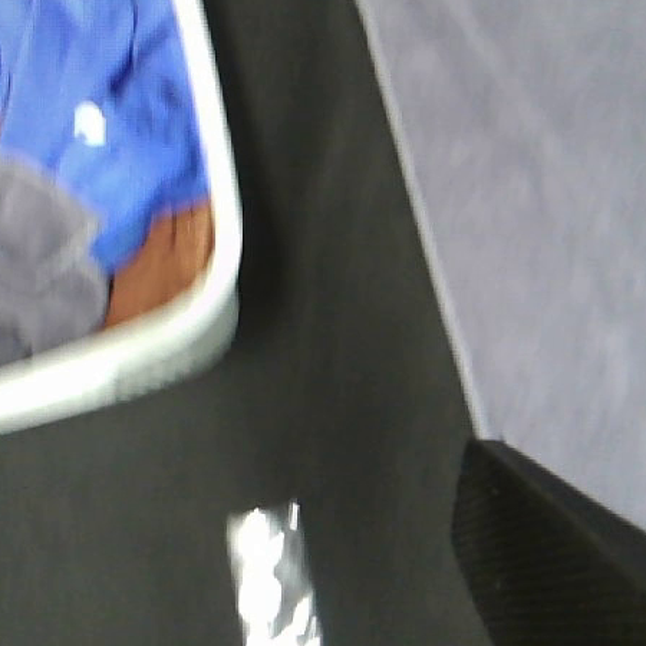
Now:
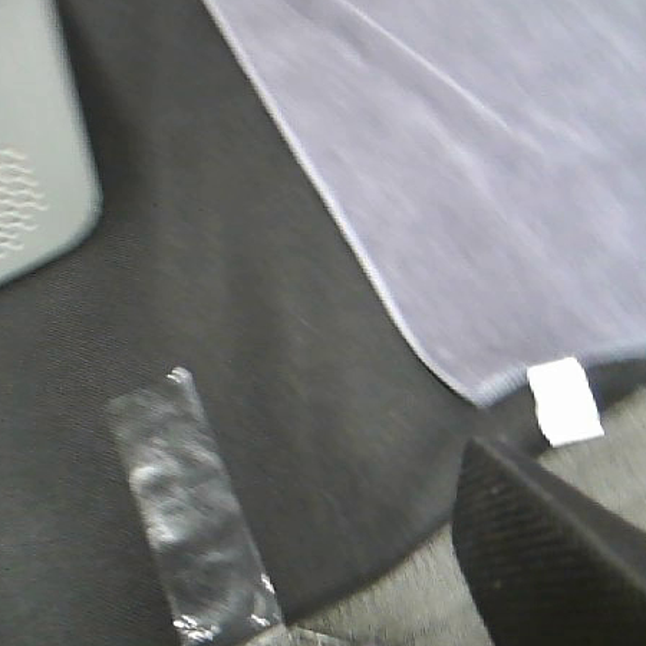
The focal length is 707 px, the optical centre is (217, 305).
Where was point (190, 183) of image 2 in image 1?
[329, 335]
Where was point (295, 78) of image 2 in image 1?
[456, 228]
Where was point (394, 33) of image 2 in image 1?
[574, 191]
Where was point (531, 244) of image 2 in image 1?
[643, 484]
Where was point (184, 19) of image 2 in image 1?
[356, 126]
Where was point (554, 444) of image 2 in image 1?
out of view
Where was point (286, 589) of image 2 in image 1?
out of view
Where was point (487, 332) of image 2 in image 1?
hidden
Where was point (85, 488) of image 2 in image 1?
[197, 621]
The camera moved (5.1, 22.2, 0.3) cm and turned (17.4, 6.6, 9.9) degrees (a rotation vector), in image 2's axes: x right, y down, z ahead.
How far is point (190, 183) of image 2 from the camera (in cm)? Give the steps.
Match in image 1: (329, 335)
Lens distortion: small
With the camera's turn undone = (329, 335) rotated by (-17.4, -6.6, -9.9) degrees = (273, 543)
Disparity in y = 543 - 183 = 360 px
Pixels from centre = 543 - 305 = 238 px
Depth = (focal length · move down - pixels from centre · move ahead) / disparity = (707 · 22.2 - 238 · 0.3) / 360 = (15695.4 - 71.4) / 360 = 15624 / 360 = 43.4 cm
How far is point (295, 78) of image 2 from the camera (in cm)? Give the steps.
Match in image 1: (456, 228)
Lens distortion: small
With the camera's turn undone = (456, 228) rotated by (-17.4, -6.6, -9.9) degrees = (371, 411)
Disparity in y = 411 - 78 = 333 px
Pixels from centre = 411 - 305 = 106 px
Depth = (focal length · move down - pixels from centre · move ahead) / disparity = (707 · 22.2 - 106 · 0.3) / 333 = (15695.4 - 31.8) / 333 = 15663.6 / 333 = 47.0 cm
